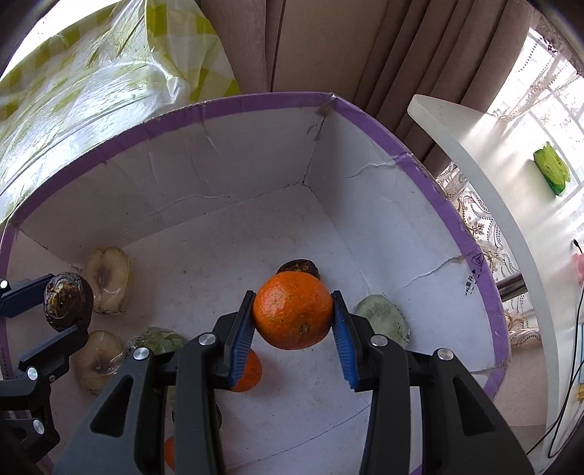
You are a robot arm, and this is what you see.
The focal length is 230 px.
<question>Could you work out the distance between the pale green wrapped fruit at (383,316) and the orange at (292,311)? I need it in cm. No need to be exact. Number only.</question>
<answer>10</answer>
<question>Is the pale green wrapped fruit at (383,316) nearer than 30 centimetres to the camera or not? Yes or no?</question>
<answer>Yes</answer>
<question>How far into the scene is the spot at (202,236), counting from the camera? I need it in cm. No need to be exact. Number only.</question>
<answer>21</answer>
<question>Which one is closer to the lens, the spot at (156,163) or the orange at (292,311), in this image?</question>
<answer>orange at (292,311)</answer>
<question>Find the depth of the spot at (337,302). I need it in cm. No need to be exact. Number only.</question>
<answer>11</answer>
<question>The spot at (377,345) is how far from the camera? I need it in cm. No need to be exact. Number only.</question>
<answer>7</answer>
